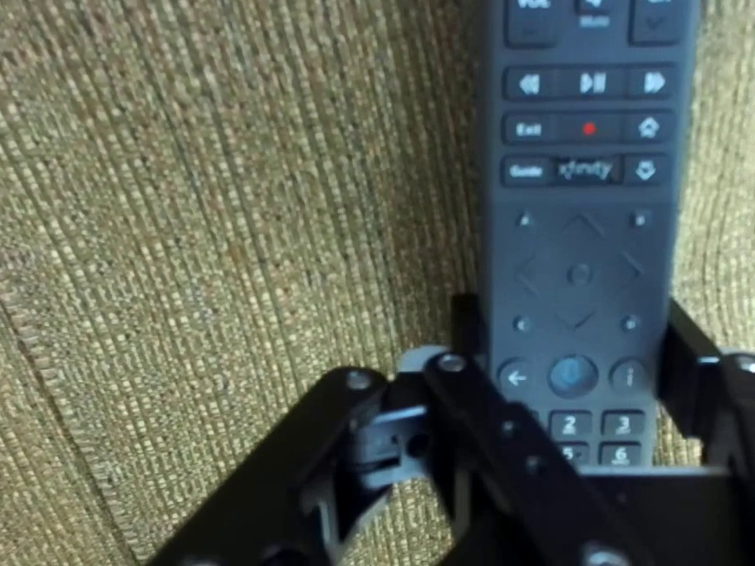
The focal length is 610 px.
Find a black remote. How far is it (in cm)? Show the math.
Pixel: (584, 242)
Endpoints: (482, 214), (676, 218)
Apparent size = √((676 − 482)² + (218 − 214)²) = 194 px
True size ≈ 4.4 cm
Distance = focal length × true size ÷ apparent size = 610 × 4.4 ÷ 194 = 13.8 cm
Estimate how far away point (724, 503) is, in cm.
8.9
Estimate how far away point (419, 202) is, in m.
0.160
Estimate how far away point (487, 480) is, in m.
0.088
